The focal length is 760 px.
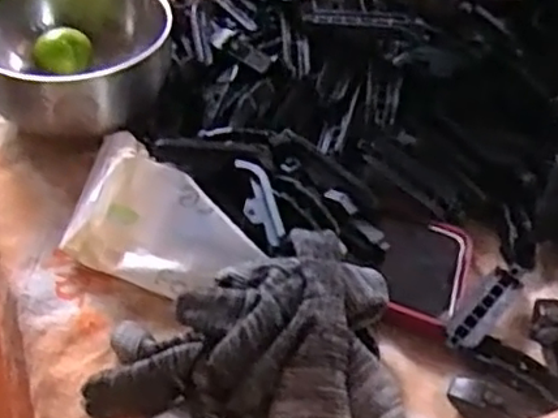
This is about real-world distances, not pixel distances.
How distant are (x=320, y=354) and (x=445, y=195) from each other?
5.95 inches

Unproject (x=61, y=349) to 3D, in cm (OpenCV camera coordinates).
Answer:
(-11.3, 7.3, 38.5)

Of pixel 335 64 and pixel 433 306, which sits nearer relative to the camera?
pixel 433 306

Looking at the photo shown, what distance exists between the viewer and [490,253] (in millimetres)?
455

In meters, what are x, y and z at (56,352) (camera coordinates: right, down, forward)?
(-0.115, 0.074, 0.384)

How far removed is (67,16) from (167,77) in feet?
0.285

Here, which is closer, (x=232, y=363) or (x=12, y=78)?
(x=232, y=363)

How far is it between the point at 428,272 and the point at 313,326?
10.0 centimetres

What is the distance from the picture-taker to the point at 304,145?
0.463m

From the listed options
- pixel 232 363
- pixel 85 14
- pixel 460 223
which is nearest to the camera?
pixel 232 363

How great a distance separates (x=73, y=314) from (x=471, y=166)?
9.81 inches

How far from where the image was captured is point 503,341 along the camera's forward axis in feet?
1.318

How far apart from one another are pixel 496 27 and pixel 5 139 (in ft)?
1.074

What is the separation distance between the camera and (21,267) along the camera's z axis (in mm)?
421

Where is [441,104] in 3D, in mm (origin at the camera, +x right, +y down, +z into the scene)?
(98, -64, 479)

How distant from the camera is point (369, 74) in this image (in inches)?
18.93

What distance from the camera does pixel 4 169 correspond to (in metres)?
0.477

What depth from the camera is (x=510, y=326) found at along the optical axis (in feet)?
1.372

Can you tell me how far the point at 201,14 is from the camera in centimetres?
53.7

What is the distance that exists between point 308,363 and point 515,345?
0.122 metres

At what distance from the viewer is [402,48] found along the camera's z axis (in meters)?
0.479

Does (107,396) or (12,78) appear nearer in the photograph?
(107,396)

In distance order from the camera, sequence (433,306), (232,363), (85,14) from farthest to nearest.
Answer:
(85,14)
(433,306)
(232,363)
